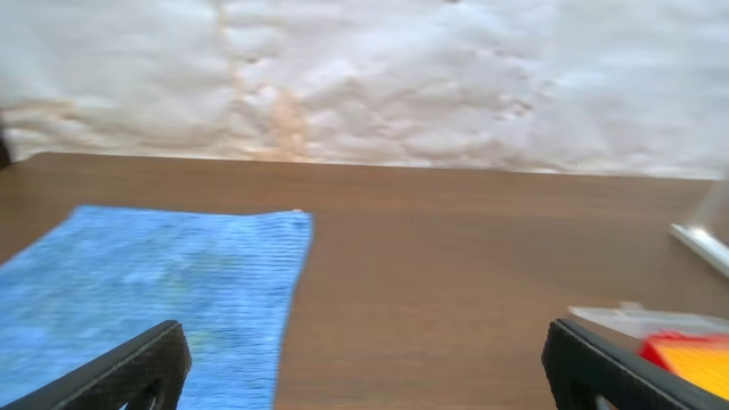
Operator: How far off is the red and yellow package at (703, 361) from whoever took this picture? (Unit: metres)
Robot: The red and yellow package at (703, 361) appears at a camera distance of 0.240 m.
